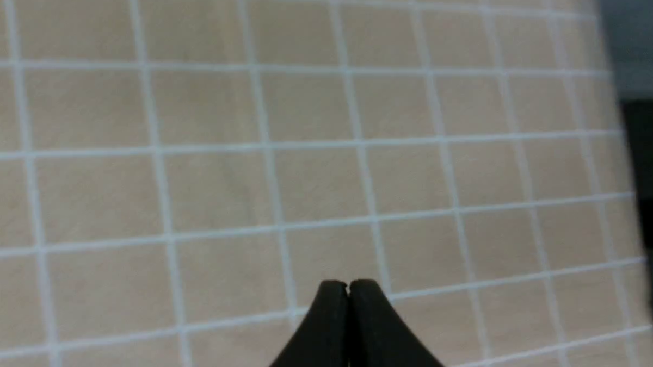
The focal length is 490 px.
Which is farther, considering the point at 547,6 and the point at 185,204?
the point at 547,6

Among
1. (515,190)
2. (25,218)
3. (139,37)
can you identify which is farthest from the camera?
(515,190)

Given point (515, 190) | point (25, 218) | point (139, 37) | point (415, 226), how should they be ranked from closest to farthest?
point (25, 218), point (139, 37), point (415, 226), point (515, 190)

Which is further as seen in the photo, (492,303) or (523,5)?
(523,5)

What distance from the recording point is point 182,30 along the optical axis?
0.724ft

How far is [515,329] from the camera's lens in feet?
0.82

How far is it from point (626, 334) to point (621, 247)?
49 mm

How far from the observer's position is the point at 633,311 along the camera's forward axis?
27.8 centimetres

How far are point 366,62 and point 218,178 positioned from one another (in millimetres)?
95

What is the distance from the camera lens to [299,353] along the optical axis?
83 mm

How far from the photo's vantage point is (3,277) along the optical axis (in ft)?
0.61

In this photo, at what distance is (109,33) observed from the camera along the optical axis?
210 mm

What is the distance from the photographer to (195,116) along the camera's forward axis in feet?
0.71

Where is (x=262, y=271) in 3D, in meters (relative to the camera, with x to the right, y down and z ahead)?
(-0.028, 0.038, 0.216)

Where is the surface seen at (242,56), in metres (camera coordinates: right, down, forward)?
(-0.038, -0.058, 0.228)

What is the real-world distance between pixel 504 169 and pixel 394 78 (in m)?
0.08

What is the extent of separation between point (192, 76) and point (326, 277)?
0.11 metres

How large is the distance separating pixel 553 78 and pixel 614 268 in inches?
4.48

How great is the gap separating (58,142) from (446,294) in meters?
0.18

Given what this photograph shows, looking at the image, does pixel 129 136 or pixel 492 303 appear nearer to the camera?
pixel 129 136

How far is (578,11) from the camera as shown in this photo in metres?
0.30

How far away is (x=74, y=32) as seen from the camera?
8.11 inches

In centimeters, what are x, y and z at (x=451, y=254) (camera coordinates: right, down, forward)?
(6.3, 3.6, 24.7)
